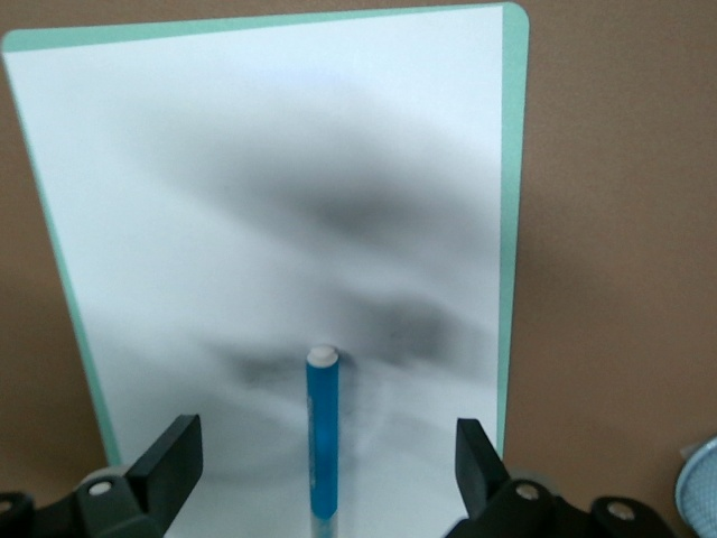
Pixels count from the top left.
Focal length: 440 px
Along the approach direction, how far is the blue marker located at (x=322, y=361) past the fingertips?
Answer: ~5.0 centimetres
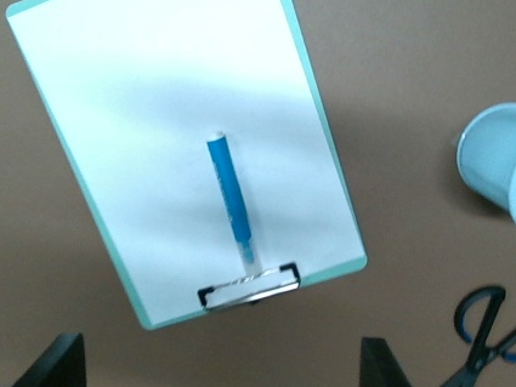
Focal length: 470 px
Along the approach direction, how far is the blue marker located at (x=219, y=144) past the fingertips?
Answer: ~23.6 centimetres
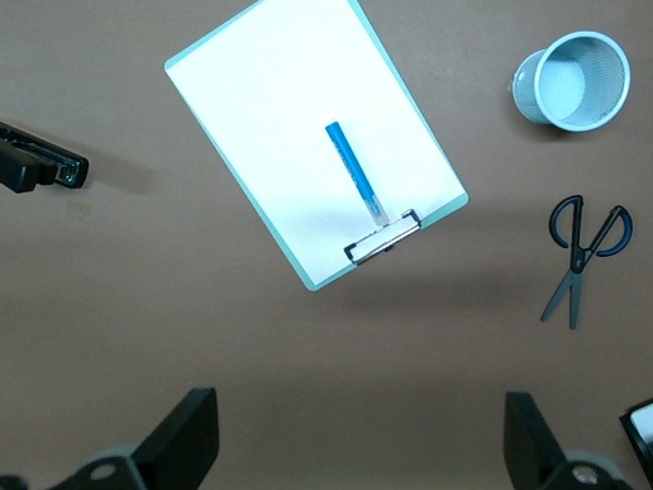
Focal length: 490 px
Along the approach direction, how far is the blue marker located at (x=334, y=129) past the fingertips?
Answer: ~39.8 centimetres
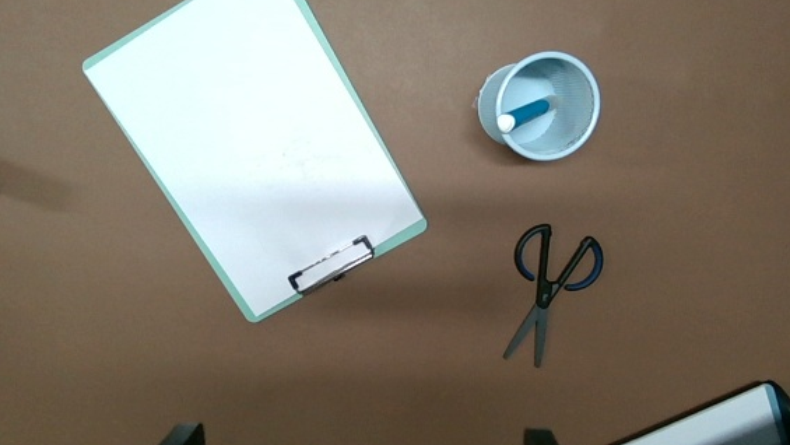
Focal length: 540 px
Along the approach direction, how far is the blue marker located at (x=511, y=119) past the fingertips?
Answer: ~29.0 centimetres
